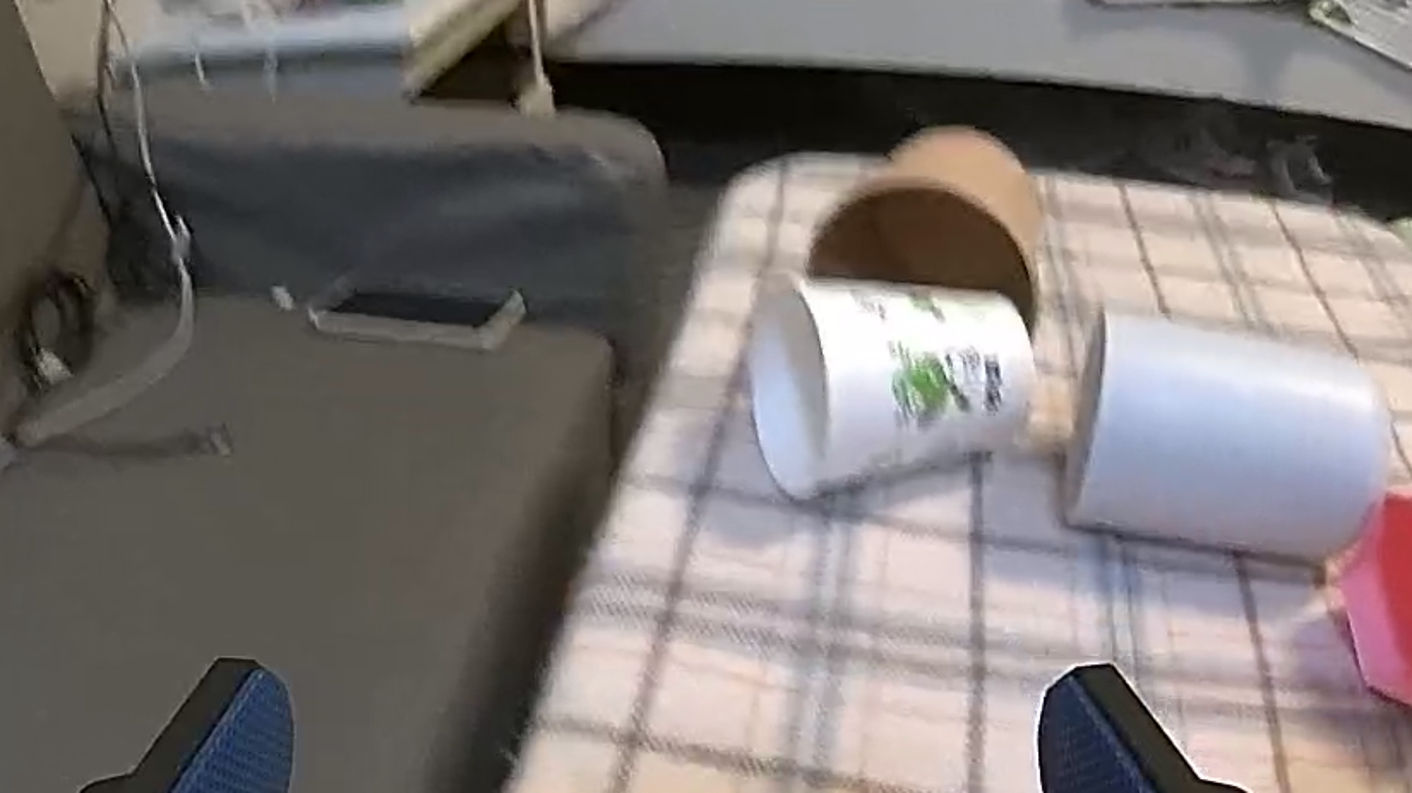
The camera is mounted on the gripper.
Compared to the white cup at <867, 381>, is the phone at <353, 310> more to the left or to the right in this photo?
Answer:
left
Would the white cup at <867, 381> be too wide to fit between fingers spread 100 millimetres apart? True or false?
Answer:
False
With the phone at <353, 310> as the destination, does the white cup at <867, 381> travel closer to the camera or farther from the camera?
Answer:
farther
